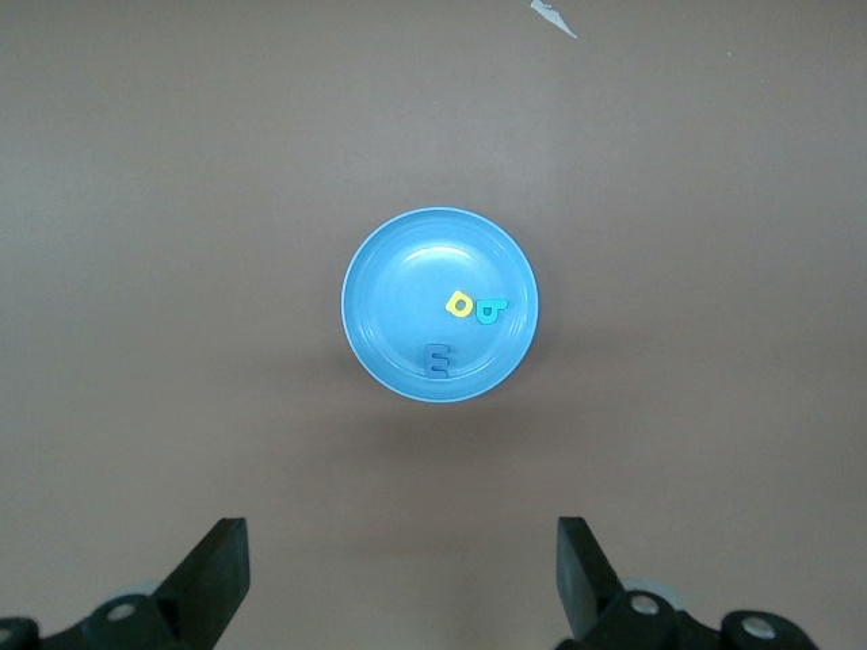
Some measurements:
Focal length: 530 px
> Give the two-axis move, ignoring depth, that centers the gripper on the blue plate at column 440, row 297. Report lengths in centimeters. Format: JSON Use signs: + is left and up.
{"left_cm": -1.3, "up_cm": 6.3}
> Tell me how far into the scene the blue plate sits, measured from the camera. Report lengths in centimeters. Format: JSON
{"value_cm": 54.5}
